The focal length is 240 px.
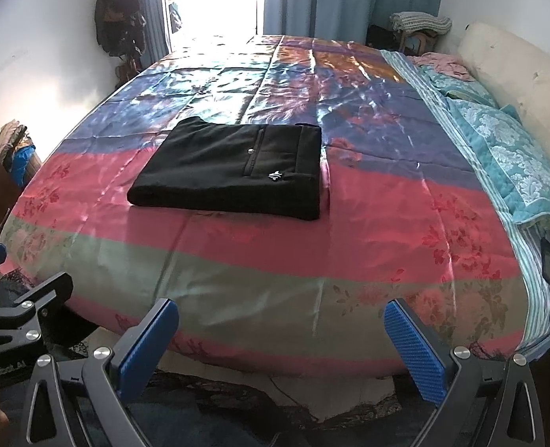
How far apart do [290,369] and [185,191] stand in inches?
10.49

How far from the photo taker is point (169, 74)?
80.1 cm

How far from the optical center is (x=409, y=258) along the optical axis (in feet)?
1.04

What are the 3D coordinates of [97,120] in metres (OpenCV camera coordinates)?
(-0.564, -0.331, 0.572)

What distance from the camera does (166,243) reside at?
1.001 feet

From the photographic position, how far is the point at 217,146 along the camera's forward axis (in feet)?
1.27

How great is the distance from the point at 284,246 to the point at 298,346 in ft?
0.42

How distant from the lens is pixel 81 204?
0.35 m

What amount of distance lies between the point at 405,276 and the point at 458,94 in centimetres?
105.3

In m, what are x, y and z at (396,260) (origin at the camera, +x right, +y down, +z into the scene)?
(0.172, 0.052, 0.314)

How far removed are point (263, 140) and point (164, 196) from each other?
0.18 metres

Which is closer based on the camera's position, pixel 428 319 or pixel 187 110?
pixel 428 319

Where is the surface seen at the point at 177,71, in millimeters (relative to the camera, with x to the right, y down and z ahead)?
(-411, -643, 825)

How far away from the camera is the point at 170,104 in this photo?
600 millimetres

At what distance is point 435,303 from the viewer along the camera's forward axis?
274 millimetres

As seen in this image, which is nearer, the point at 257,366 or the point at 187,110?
the point at 257,366

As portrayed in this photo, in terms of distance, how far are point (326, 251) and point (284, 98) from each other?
504 millimetres

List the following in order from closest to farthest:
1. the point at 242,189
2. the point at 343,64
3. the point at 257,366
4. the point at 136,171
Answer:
the point at 257,366
the point at 242,189
the point at 136,171
the point at 343,64

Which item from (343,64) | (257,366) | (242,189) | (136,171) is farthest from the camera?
(343,64)

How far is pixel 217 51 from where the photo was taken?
1049mm

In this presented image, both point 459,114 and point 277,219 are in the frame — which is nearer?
point 277,219

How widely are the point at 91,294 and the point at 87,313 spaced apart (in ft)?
0.09

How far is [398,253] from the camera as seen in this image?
0.32 metres
